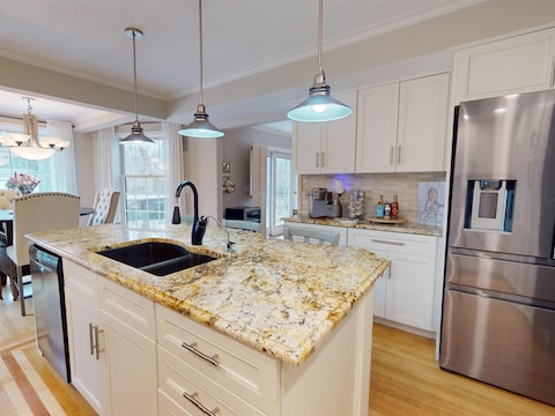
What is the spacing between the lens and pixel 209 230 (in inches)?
84.8

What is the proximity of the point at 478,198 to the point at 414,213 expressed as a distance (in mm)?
959

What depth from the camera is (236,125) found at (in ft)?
13.3

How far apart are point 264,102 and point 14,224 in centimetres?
268

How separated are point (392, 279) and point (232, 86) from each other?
248cm

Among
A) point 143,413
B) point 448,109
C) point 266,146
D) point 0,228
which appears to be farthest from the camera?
point 266,146

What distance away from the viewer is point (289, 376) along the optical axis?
767 mm

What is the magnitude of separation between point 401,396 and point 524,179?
1.48 metres

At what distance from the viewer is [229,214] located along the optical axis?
4945 millimetres

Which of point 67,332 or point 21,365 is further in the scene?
point 21,365

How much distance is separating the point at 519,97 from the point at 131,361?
246cm

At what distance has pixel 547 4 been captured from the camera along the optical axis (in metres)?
1.80

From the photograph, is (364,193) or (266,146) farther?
(266,146)

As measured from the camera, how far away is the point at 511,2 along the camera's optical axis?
6.14ft

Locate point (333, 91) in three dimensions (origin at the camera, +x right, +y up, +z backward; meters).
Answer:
(0.53, 1.15, -2.89)

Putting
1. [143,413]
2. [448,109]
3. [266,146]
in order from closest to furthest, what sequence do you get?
[143,413]
[448,109]
[266,146]

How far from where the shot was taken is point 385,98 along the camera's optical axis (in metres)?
2.68

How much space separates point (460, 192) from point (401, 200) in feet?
3.34

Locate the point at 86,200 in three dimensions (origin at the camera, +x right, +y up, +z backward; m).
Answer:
(-3.47, 0.14, -4.85)

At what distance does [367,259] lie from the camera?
4.82ft

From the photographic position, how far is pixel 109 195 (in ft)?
11.7

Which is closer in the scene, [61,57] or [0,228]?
[61,57]

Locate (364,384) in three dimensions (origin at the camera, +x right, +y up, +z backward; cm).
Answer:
(39, -81, -137)
